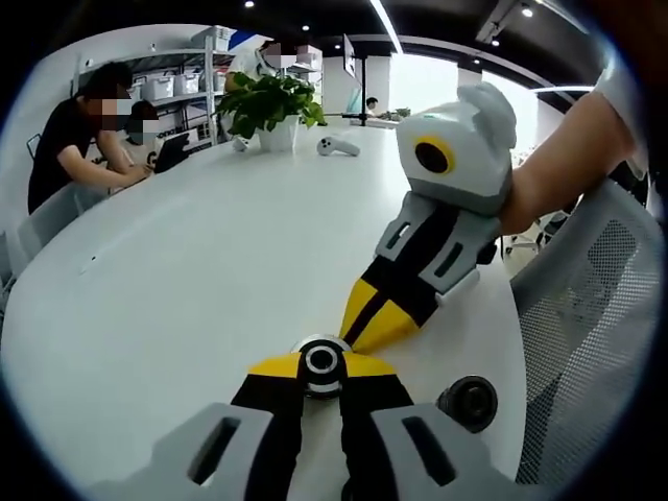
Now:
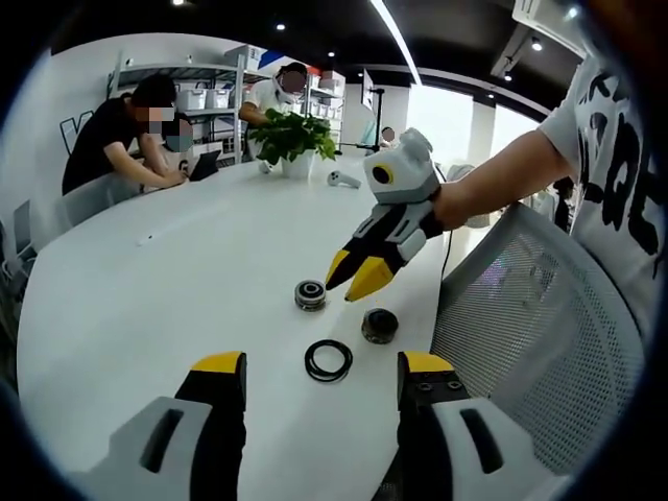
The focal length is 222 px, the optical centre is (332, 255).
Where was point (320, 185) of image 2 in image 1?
[309, 156]
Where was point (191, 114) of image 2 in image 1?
[159, 104]
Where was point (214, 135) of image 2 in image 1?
[188, 123]
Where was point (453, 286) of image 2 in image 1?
[527, 292]
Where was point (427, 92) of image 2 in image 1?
[409, 60]
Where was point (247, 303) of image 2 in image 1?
[214, 385]
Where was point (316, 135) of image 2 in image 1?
[298, 96]
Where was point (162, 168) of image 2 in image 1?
[125, 165]
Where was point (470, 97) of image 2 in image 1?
[455, 64]
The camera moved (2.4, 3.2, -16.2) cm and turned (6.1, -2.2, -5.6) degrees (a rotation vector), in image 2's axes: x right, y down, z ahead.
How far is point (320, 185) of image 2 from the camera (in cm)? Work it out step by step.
In image 1: (309, 156)
Lens distortion: too large to triangulate
Depth ~ 80.1 cm
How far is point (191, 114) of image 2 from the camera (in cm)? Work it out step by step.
In image 1: (159, 104)
Lens distortion: too large to triangulate
Depth ~ 148.3 cm
